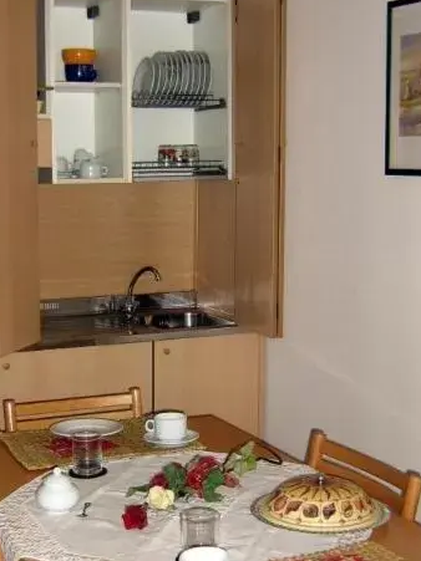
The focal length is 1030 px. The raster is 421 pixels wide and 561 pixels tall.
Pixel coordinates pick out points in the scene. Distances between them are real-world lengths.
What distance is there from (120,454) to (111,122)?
1783mm

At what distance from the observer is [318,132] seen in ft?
11.7

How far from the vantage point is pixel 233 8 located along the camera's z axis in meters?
3.96

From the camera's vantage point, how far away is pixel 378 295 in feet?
10.7

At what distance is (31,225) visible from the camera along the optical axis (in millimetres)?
3582

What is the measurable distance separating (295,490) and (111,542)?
0.40 meters

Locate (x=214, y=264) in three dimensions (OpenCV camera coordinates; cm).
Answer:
(2, -7, 431)

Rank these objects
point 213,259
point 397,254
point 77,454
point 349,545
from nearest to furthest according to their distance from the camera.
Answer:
point 349,545
point 77,454
point 397,254
point 213,259

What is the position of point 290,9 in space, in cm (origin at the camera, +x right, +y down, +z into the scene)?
(28, -96, 367)

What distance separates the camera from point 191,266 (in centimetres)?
451

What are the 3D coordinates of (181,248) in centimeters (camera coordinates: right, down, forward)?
(-13, -14, 448)

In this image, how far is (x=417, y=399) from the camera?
121 inches

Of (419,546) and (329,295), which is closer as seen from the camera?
(419,546)

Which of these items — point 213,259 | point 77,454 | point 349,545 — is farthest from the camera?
point 213,259

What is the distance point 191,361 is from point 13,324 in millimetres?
740

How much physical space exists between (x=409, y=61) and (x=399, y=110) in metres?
0.14

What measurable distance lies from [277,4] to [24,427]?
5.55 ft

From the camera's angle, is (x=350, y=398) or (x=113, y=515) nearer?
(x=113, y=515)

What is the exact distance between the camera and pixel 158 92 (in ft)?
13.4

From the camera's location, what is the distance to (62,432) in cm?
276

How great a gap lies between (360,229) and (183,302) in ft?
4.39

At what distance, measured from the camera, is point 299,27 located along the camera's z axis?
3635mm

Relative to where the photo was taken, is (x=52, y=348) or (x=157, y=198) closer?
(x=52, y=348)
